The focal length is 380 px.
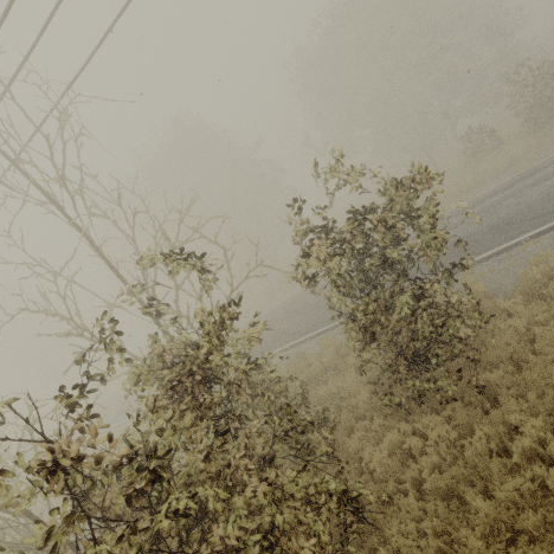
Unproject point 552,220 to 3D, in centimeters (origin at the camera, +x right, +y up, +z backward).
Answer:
(838, 166, -1194)

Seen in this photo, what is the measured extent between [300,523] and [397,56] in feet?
104

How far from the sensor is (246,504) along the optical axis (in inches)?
145

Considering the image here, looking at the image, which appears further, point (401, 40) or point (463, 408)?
point (401, 40)

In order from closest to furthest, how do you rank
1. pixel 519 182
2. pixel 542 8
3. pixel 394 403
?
pixel 394 403 < pixel 519 182 < pixel 542 8

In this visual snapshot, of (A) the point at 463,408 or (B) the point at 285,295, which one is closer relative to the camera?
(A) the point at 463,408

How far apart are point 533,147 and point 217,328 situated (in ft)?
69.5

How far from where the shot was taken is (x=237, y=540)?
4.12 m

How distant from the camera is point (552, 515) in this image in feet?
16.6

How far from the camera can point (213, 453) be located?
3.85m

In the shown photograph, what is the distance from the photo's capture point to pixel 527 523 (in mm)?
5133

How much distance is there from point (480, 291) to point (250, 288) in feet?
90.3

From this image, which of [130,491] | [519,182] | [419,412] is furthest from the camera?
[519,182]

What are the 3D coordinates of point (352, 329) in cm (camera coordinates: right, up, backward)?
(140, -102, -713)

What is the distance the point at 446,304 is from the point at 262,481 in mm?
4777

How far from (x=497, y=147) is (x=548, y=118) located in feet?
11.8

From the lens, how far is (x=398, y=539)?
18.8ft

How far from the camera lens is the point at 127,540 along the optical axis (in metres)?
3.08

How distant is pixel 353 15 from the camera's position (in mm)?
27252

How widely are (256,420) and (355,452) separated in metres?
4.28

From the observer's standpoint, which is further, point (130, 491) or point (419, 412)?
point (419, 412)
